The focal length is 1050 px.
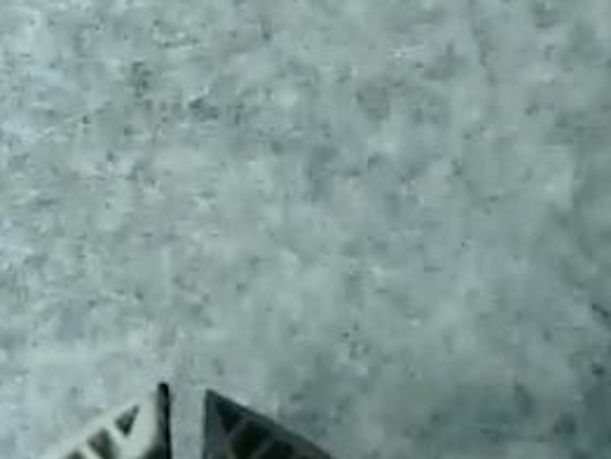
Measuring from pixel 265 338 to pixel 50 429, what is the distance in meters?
0.032

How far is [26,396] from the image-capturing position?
5.60 inches

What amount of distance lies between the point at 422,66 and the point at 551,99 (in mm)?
18

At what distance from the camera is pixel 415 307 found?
14.2 centimetres

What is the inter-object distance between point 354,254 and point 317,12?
3.5 centimetres

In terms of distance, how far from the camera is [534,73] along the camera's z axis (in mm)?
149

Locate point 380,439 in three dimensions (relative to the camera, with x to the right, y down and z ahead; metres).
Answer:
(0.010, 0.028, 0.139)

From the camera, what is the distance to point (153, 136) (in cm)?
15.0

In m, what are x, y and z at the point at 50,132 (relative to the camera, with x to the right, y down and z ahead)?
(-0.036, -0.014, 0.151)

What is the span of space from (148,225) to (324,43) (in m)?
0.036

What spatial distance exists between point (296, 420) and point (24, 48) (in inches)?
2.61

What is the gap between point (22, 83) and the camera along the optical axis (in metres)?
0.153

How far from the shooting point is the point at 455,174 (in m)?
0.146

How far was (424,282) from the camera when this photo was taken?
5.64 inches

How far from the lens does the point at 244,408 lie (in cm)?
12.7

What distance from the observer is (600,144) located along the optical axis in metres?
0.146

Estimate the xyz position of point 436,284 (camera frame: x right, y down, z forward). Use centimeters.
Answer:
(1.8, 0.7, 14.3)

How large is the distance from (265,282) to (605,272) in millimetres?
46
